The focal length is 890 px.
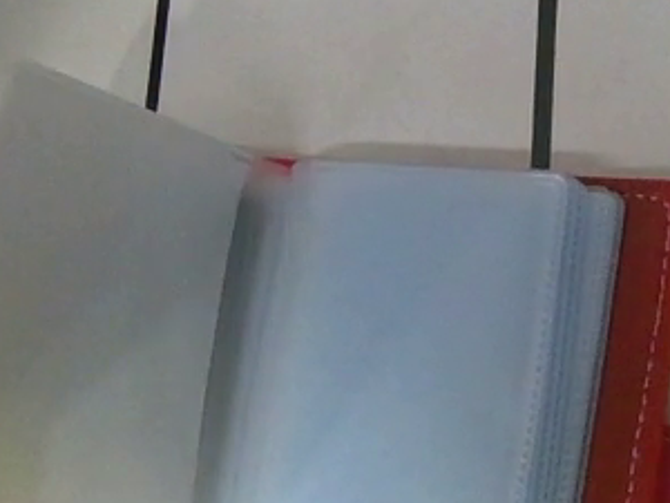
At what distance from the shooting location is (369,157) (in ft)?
0.617

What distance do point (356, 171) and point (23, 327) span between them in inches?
2.66

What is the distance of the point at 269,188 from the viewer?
0.194 meters

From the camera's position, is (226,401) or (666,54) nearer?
(666,54)

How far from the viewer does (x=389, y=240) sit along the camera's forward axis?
0.564 feet

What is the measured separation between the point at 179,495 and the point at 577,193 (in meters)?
0.100

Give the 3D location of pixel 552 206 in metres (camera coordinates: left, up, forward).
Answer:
(-0.039, 0.008, 0.154)

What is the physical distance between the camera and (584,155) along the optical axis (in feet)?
0.536

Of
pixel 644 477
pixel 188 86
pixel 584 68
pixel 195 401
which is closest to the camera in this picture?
pixel 644 477

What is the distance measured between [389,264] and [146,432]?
0.057 meters

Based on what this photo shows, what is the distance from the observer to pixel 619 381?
0.145m

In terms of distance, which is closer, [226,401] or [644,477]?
[644,477]

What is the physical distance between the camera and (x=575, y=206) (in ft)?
0.499

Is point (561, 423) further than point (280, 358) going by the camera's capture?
No

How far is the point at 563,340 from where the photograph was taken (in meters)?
0.149

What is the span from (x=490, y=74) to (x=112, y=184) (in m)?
0.075

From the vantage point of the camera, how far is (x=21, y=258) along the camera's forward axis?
0.154 meters

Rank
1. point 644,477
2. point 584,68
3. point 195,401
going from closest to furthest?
point 644,477 < point 584,68 < point 195,401

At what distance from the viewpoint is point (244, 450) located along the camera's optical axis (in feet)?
0.593

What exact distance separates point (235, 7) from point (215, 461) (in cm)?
10.5

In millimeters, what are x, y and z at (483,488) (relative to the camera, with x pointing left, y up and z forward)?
(-26, -42, 152)

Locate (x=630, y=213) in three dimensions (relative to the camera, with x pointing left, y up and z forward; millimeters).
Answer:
(-52, 7, 151)

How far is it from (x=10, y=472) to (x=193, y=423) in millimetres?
41
